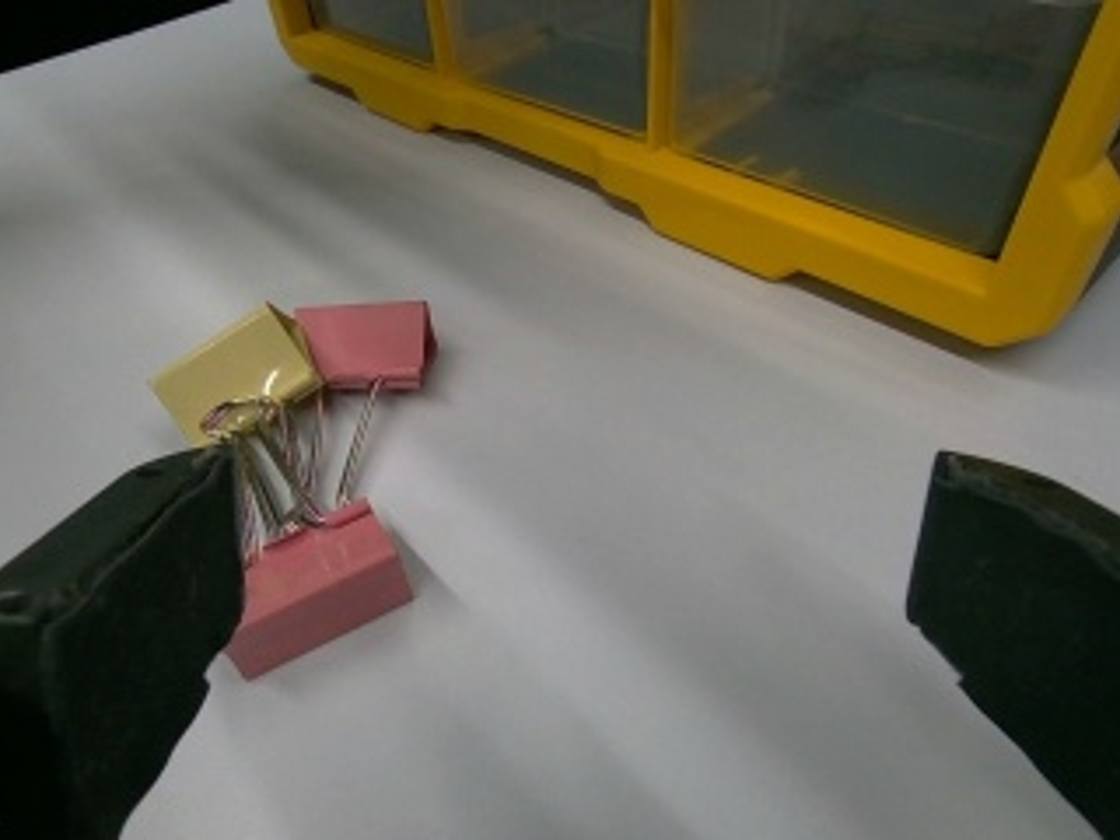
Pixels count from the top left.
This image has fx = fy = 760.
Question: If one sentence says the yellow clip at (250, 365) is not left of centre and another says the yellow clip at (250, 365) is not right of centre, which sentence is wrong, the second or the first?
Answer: the first

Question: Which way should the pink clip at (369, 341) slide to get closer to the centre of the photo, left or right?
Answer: right

